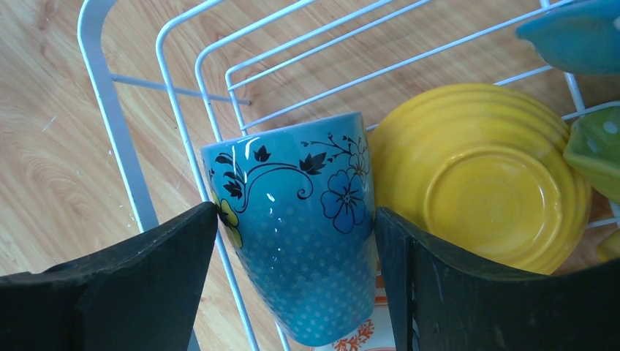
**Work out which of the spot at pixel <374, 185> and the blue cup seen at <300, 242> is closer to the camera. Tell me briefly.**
Should be the blue cup seen at <300, 242>.

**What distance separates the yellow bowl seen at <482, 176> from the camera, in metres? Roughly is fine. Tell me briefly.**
Approximately 0.14 meters.

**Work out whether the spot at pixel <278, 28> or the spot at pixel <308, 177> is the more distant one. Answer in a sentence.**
The spot at pixel <278, 28> lies farther out.

